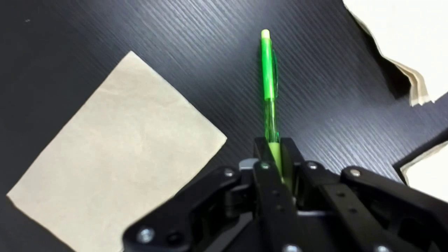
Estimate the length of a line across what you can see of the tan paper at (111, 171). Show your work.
True span ≈ 16.7 cm
Opposite edges: (56, 235), (179, 94)
Span in pixels = √((179 − 56)² + (235 − 94)²) = 187 px
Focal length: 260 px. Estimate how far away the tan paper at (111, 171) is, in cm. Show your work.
Distance = focal length × true span / span in pixels = 260 × 16.7 / 187 = 23.2 cm
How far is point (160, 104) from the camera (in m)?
0.210
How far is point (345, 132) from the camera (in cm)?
22.0
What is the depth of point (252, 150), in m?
0.220
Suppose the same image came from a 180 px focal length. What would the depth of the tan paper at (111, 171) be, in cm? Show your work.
Distance = focal length × true span / span in pixels = 180 × 16.7 / 187 = 16.1 cm
